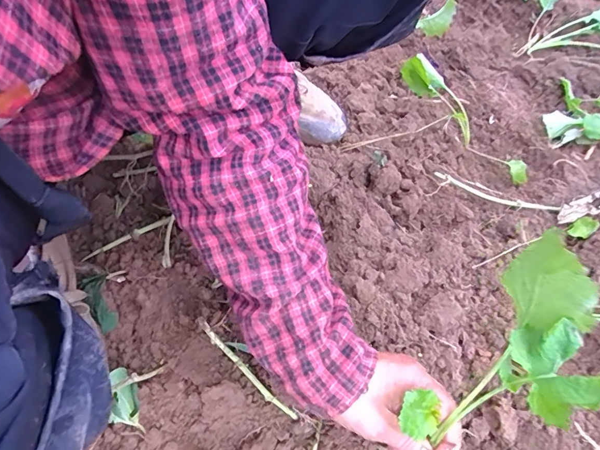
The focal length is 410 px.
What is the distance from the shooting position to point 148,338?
18.03 inches

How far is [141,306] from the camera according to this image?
47.7 centimetres

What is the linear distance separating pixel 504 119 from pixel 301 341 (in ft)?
1.716

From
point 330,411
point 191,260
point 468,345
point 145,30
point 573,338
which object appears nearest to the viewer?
point 145,30

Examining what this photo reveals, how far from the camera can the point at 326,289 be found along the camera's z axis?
32.7cm

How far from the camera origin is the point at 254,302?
1.073 feet

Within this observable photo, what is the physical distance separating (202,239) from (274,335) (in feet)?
0.305

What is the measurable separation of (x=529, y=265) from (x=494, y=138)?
431 millimetres

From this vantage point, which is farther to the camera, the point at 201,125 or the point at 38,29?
the point at 201,125

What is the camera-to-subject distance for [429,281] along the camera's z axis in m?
0.465

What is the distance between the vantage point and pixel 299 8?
0.854 ft

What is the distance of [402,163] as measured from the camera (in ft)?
1.966

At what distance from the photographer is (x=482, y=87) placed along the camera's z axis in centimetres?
67.3

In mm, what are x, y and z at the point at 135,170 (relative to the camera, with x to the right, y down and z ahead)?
(-201, -66, 508)

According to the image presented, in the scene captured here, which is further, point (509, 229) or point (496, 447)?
point (509, 229)

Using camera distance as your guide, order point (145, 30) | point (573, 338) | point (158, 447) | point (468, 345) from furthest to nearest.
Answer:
point (468, 345)
point (158, 447)
point (573, 338)
point (145, 30)

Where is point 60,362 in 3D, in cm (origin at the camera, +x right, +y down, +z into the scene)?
(-11.0, 6.3, 19.1)

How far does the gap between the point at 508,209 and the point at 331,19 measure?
398 millimetres

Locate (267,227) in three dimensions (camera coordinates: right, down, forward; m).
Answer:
(-0.024, 0.002, 0.299)

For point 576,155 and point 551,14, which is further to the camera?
point 551,14

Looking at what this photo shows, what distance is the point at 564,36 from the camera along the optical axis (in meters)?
0.796

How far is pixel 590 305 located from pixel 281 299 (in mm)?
195

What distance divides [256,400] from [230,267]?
181 millimetres
